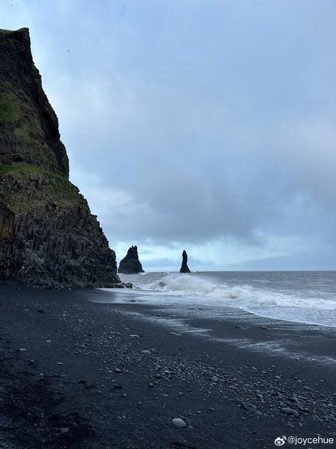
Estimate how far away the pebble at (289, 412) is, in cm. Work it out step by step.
Endpoints: (281, 409), (298, 415)
True size ≈ 37.2 cm
Size in the image = √((298 − 281)² + (415 − 409)²) = 18 px
Focal length ≈ 290 px
Distance = focal length × true size ÷ size in the image = 290 × 37.2 ÷ 18 = 599.3 cm
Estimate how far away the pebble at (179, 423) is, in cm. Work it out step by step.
Endpoints: (171, 421), (186, 424)
True size ≈ 26.7 cm
Size in the image = √((186 − 171)² + (424 − 421)²) = 15 px
Distance = focal length × true size ÷ size in the image = 290 × 26.7 ÷ 15 = 516.2 cm
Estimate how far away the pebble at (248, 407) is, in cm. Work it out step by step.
Endpoints: (240, 404), (256, 409)
True size ≈ 35.4 cm
Size in the image = √((256 − 240)² + (409 − 404)²) = 17 px
Distance = focal length × true size ÷ size in the image = 290 × 35.4 ÷ 17 = 603.9 cm
